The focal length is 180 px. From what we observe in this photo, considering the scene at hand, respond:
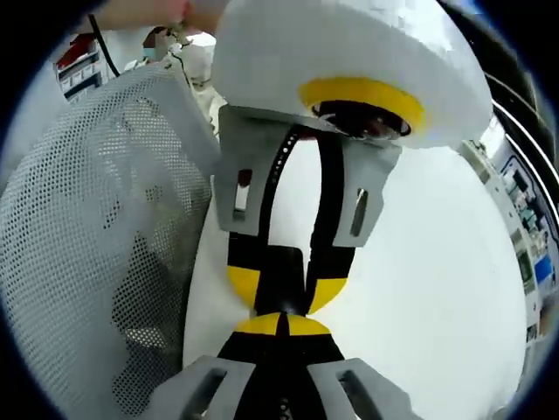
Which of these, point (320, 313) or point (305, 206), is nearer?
point (320, 313)

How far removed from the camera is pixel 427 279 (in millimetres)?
172

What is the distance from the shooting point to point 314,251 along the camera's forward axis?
0.126m

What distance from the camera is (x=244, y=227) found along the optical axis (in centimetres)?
10.8

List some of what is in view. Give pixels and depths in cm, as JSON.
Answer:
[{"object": "remote", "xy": [281, 269], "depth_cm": 15.2}]

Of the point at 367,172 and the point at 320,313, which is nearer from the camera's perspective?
the point at 367,172

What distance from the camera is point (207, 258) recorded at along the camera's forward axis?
0.157m

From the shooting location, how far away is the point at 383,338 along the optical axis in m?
0.132

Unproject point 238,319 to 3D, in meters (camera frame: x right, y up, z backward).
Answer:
(-0.034, -0.078, -0.132)

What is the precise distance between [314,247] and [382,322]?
11.1cm

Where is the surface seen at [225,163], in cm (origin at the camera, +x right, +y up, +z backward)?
(-2.8, 3.0, -8.8)

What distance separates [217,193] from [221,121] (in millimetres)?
39

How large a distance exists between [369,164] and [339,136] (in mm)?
21

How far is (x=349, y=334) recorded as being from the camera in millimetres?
134

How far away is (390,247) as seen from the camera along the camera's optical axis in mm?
191

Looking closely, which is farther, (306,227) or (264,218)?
(306,227)

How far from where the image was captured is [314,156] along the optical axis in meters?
0.262

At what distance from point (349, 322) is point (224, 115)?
17.9 cm
